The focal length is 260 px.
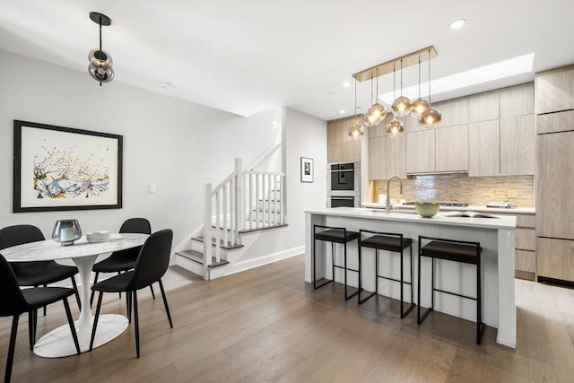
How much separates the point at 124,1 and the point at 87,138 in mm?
1996

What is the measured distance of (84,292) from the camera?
7.23 feet

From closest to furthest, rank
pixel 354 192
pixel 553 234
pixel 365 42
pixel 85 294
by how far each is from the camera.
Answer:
pixel 85 294, pixel 365 42, pixel 553 234, pixel 354 192

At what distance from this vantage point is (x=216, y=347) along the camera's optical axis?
79.7 inches

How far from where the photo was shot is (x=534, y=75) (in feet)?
11.4

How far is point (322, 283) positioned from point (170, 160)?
3.00 meters

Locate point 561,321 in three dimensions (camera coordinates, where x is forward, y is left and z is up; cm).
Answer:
(239, -252, -119)

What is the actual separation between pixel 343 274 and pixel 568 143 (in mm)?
3187

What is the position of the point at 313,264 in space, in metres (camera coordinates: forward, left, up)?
(3.32, -0.34, -0.92)

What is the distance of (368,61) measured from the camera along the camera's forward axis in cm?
310

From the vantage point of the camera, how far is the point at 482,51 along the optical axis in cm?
287

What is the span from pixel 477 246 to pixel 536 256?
2.17m

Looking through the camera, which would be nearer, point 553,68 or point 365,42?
point 365,42

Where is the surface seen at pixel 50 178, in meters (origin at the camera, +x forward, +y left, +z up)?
(3.09, 2.80, 0.15)

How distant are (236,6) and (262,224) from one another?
10.1 feet

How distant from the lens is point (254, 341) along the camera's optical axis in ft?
6.91

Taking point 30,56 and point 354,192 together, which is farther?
point 354,192

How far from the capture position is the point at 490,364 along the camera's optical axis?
71.1 inches

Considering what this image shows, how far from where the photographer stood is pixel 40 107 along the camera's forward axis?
3.04 metres

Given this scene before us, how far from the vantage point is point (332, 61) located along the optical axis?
10.2 ft

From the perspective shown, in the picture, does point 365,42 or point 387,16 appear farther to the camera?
point 365,42

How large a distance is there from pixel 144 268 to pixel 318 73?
297cm

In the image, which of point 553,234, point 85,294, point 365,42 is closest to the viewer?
point 85,294
